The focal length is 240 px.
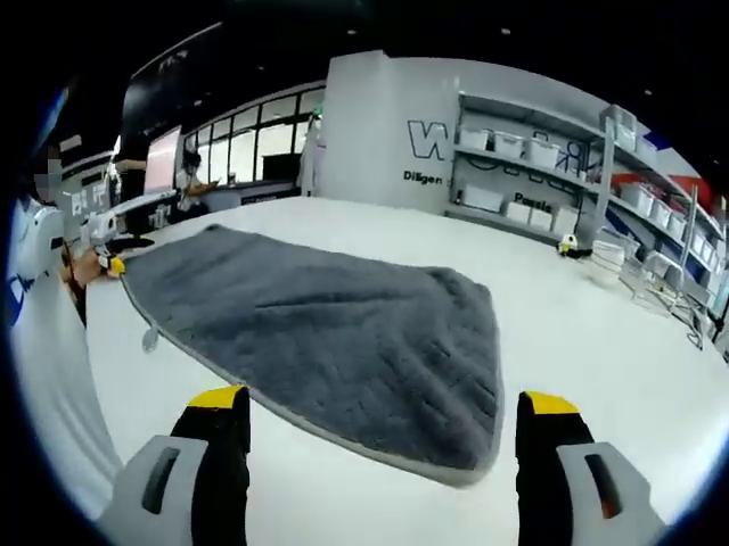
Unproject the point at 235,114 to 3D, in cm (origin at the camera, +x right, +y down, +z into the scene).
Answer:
(-310.9, -376.9, 359.0)

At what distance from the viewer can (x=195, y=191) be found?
2063 mm

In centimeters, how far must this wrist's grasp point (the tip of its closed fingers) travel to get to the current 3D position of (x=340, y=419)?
5.8

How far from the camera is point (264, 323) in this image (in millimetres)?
229

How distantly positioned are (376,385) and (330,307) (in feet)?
0.380

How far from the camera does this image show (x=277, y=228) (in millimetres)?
607

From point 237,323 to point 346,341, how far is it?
0.391 feet

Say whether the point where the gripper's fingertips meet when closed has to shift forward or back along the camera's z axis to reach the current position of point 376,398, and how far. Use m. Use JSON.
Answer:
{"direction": "forward", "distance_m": 0.039}

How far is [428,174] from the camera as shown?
2.457 metres

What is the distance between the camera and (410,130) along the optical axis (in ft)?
7.596

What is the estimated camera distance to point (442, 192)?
8.144 feet

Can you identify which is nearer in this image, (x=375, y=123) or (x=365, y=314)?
(x=365, y=314)

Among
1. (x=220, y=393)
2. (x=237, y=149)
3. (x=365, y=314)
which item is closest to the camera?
(x=220, y=393)

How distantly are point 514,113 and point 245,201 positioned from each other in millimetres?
2853

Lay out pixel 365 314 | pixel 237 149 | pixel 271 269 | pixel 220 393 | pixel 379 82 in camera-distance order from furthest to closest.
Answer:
1. pixel 237 149
2. pixel 379 82
3. pixel 271 269
4. pixel 365 314
5. pixel 220 393

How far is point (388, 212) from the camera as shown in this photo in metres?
0.975

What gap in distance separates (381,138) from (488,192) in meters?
1.356

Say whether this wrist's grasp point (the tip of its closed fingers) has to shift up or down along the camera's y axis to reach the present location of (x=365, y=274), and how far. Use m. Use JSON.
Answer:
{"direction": "up", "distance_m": 0.072}

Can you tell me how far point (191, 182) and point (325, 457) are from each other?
314.4cm

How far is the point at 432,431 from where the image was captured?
0.142 metres

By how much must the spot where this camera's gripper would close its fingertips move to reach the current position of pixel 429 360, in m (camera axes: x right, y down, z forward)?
(0.036, 0.011, 0.079)

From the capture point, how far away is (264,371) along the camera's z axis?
0.585 feet

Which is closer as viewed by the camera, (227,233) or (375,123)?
(227,233)

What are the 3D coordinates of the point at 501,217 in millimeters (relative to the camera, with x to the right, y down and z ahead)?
(1130, -619, 1925)

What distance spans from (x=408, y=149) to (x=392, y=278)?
2.594m

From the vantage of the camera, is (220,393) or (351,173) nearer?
(220,393)

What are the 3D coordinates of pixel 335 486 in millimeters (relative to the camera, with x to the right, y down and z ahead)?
(-25, 120, 106)
